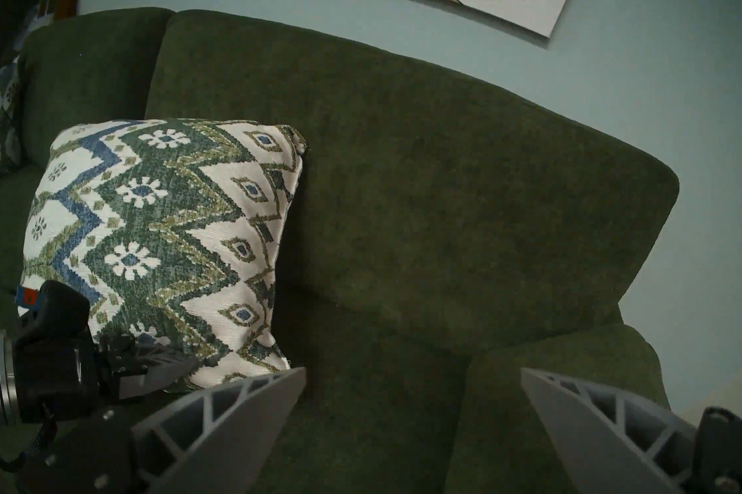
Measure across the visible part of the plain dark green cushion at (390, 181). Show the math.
Physical span ≈ 43.6 cm
Endpoints: (338, 302), (441, 67)
Span in pixels = √((441 − 338)² + (302 − 67)²) = 257 px
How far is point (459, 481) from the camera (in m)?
0.37
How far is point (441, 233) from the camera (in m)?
0.50
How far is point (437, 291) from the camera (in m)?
0.54
